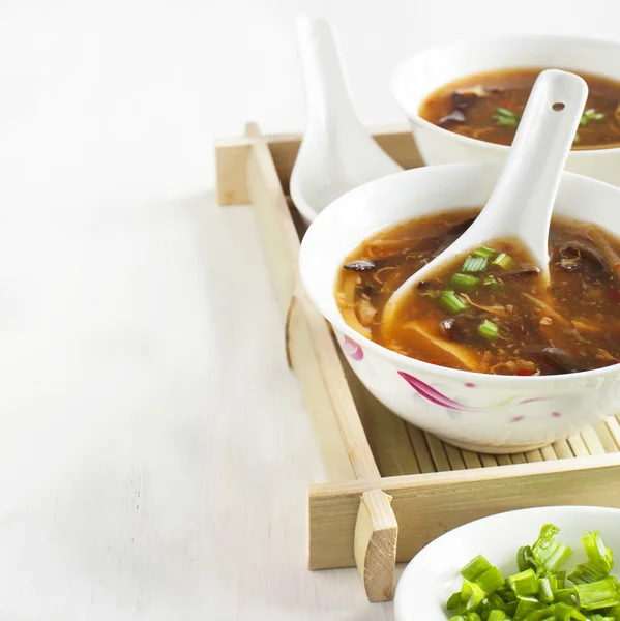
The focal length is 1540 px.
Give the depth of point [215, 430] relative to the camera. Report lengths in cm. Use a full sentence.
Point [215, 430] has a depth from the camera of 57.0 cm.
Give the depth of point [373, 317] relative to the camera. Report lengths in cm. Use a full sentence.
Point [373, 317] has a depth from the camera of 51.7 cm.
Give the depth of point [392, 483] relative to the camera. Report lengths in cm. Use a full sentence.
Point [392, 483] has a depth from the camera of 48.7 cm.
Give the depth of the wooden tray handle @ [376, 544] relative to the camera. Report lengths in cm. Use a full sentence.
The wooden tray handle @ [376, 544] has a depth from the camera of 47.6 cm.
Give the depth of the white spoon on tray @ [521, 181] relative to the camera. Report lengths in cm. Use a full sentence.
The white spoon on tray @ [521, 181] has a depth from the camera of 56.0 cm.
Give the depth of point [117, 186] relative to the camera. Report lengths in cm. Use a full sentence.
Point [117, 186] has a depth from the camera of 74.2 cm.
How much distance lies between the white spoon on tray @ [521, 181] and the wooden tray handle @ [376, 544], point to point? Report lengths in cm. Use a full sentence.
A string stretched from the white spoon on tray @ [521, 181] to the wooden tray handle @ [376, 544] would measure 15.6 cm.
